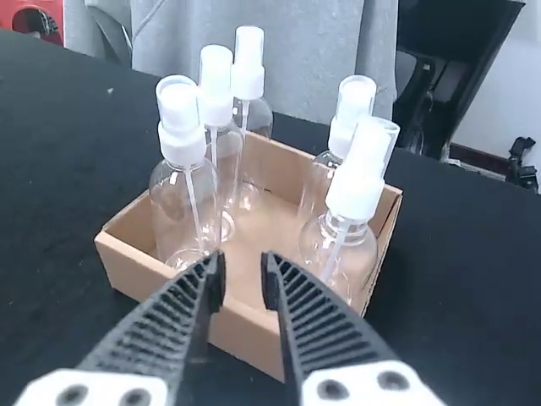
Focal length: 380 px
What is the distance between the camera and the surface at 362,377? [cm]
7.9
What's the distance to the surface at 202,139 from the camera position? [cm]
20.6
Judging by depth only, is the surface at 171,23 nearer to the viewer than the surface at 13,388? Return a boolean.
False
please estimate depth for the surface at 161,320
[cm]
9.1
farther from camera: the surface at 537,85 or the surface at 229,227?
surface at 537,85
